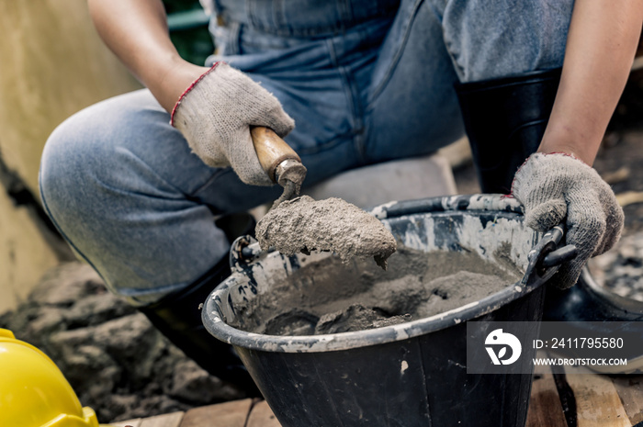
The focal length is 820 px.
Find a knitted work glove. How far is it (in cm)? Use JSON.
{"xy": [570, 203], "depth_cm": 83.1}
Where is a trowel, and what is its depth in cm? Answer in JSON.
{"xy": [311, 213], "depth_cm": 86.9}
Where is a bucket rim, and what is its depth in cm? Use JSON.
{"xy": [408, 327], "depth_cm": 73.1}
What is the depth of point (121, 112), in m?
1.112
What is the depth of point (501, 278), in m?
0.946
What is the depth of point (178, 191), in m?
1.115
